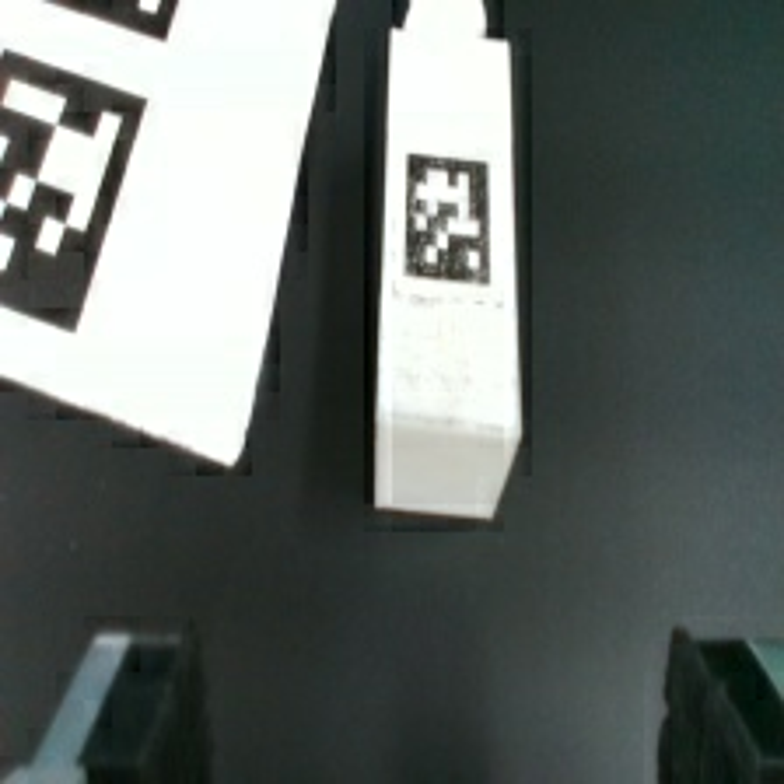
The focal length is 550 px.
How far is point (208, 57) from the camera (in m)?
0.177
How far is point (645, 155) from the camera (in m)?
0.176
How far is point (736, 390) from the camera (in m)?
0.156
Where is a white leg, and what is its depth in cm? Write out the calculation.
Pixel: (456, 316)
Opposite edges: (383, 259), (516, 259)
Size in pixels = 516 - 383 = 133 px
Real size ≈ 3.1 cm
Distance = focal length · real size / size in pixels = 550 · 3.1 / 133 = 12.8 cm
